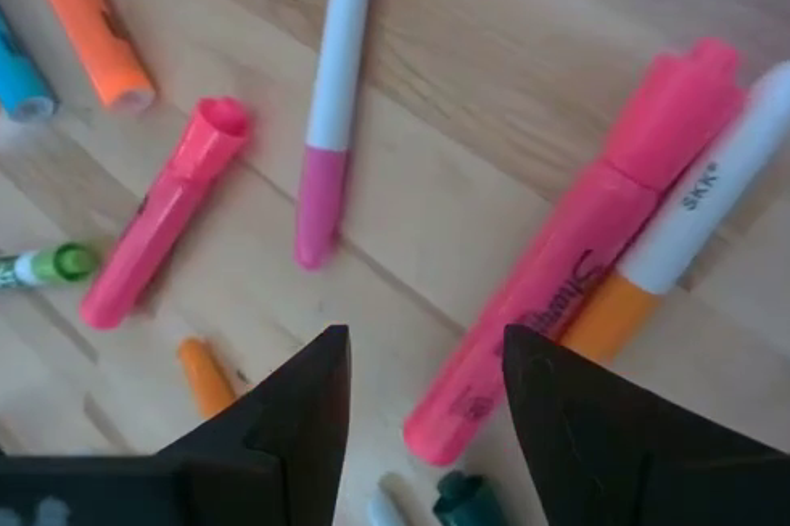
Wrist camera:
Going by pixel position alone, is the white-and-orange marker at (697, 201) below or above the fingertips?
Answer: above
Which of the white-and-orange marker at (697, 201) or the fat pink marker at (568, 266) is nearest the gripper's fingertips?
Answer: fat pink marker
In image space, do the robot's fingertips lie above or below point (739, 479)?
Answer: above
